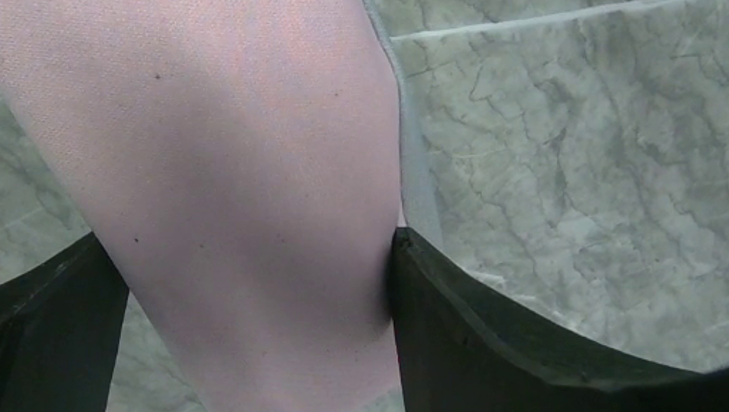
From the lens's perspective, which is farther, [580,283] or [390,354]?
[580,283]

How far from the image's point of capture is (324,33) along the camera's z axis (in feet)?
0.36

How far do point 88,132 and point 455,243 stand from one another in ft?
0.41

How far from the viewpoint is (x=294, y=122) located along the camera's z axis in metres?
0.11

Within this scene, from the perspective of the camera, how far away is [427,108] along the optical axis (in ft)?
0.58

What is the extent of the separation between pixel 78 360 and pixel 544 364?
7.8 centimetres

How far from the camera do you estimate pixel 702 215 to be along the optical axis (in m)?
0.22

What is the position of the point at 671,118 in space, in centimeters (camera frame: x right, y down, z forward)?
(9.3, -2.7, 20.0)

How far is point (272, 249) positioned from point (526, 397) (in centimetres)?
6.8

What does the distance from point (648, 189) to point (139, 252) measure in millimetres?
164

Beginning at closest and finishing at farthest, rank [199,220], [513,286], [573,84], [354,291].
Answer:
[199,220]
[354,291]
[573,84]
[513,286]

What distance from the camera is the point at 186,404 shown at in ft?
0.66

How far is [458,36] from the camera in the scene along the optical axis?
16.9 centimetres

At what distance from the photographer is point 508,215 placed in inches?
7.89

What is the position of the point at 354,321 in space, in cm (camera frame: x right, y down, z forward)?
(-0.3, 2.6, 14.1)

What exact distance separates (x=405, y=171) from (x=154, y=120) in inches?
3.62

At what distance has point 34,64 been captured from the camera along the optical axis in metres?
0.10

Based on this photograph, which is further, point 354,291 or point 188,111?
point 354,291

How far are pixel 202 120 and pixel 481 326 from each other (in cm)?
5.8

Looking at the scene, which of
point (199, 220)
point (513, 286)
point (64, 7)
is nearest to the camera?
point (64, 7)

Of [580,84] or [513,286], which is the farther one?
[513,286]

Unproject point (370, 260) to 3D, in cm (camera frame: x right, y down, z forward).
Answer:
(0.1, 1.2, 13.7)

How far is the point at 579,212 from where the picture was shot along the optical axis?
207mm
